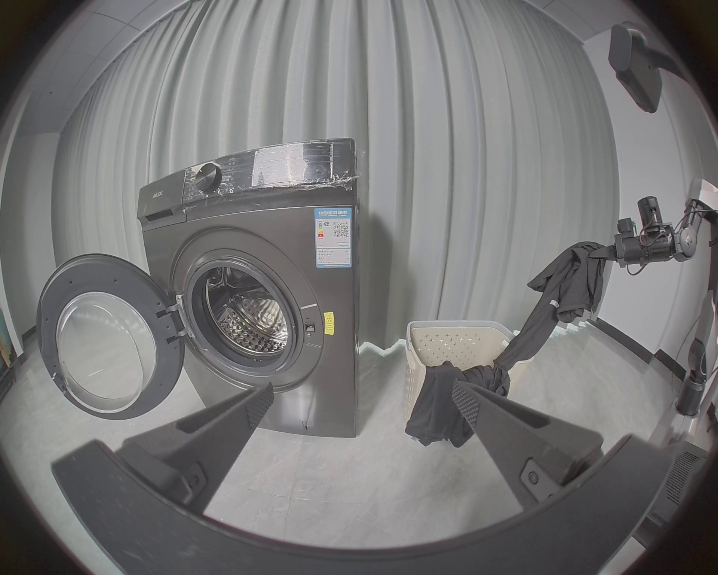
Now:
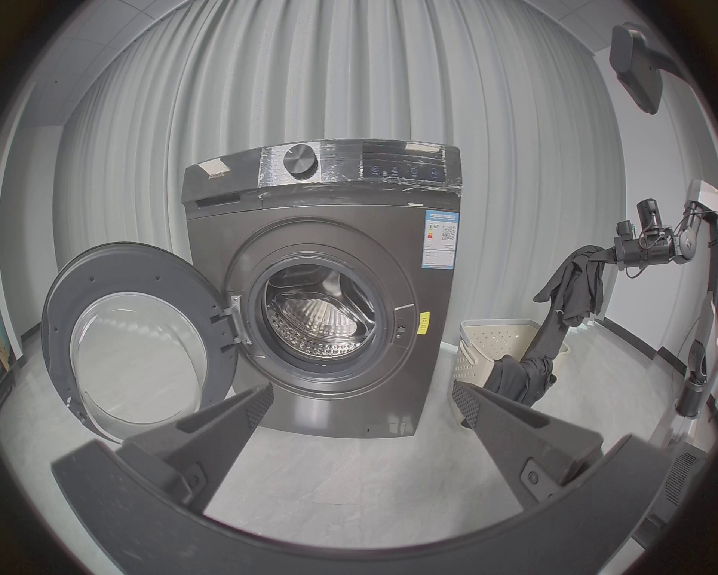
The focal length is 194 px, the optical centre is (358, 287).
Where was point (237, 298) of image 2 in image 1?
[180, 296]
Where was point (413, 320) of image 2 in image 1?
[319, 320]
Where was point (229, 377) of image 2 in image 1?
[176, 366]
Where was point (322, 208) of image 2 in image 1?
[227, 217]
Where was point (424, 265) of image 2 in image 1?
[319, 264]
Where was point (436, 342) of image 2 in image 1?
[349, 343]
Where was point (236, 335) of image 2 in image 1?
[181, 329]
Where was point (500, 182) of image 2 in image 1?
[466, 175]
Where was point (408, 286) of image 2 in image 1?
[308, 286]
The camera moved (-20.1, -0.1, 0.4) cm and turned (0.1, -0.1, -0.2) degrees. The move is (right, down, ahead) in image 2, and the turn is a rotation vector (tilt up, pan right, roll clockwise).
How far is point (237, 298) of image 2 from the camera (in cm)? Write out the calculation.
In image 1: (180, 296)
Lens distortion: too large to triangulate
Estimated depth: about 40.9 cm
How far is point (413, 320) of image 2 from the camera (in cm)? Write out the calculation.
In image 1: (319, 320)
Lens distortion: small
With the camera's turn undone = (319, 320) rotated by (-0.1, 0.1, 0.2) degrees = (319, 320)
Shift in x = 319 - 413 = -94 px
Pixels from centre = 319 - 358 = -39 px
Depth = (focal length * move right - pixels from centre * move ahead) / shift = (194 * (-20.1) - (-39) * 0.4) / (-94) = (-3899.4 - (-15.6)) / (-94) = -3883.8 / (-94) = 41.3 cm
